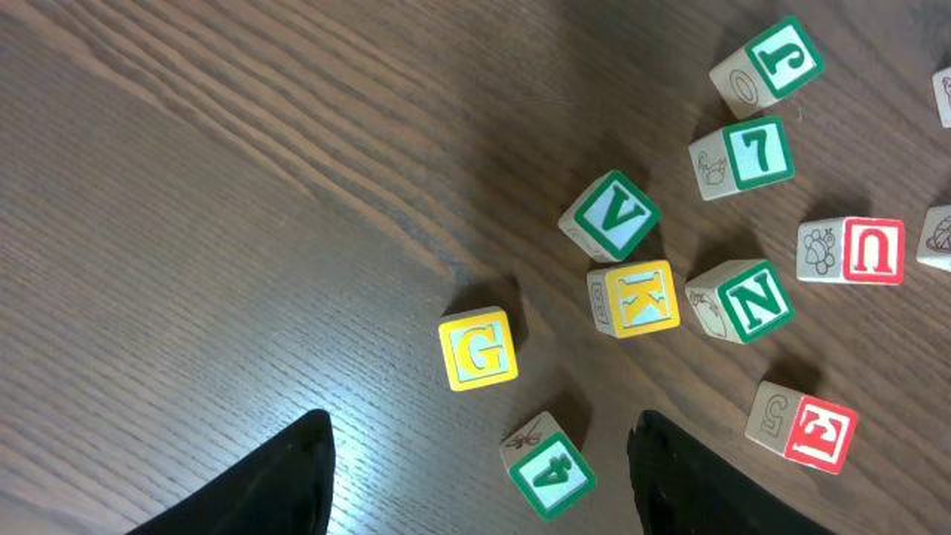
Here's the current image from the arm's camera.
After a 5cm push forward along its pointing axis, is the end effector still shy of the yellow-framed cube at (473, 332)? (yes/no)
yes
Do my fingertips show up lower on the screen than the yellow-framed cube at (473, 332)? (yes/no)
yes
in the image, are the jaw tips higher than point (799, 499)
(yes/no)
yes
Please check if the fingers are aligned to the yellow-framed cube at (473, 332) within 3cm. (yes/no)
no
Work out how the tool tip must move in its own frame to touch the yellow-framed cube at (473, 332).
0.2cm left, 4.4cm down, 10.4cm forward
